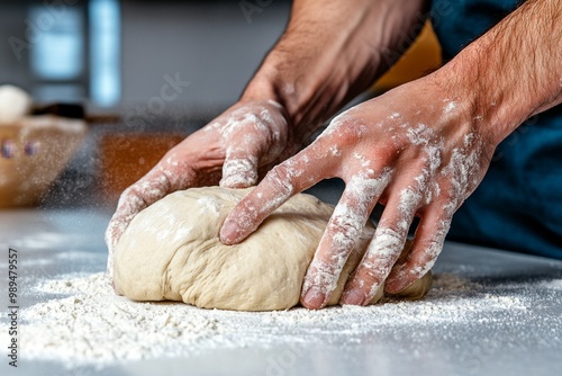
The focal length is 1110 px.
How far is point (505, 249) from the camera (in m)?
1.072
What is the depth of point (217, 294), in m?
0.757
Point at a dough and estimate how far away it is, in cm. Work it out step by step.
Location: (219, 268)
Edge pixels: (116, 252), (428, 275)
Size in the image = sqrt((428 - 116)^2 + (275 - 252)^2) = 313 px
Real size: about 21.5 cm
Distance = focal length * real size / size in the image = 1110 * 21.5 / 313 = 76.2 cm
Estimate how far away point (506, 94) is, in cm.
79.0
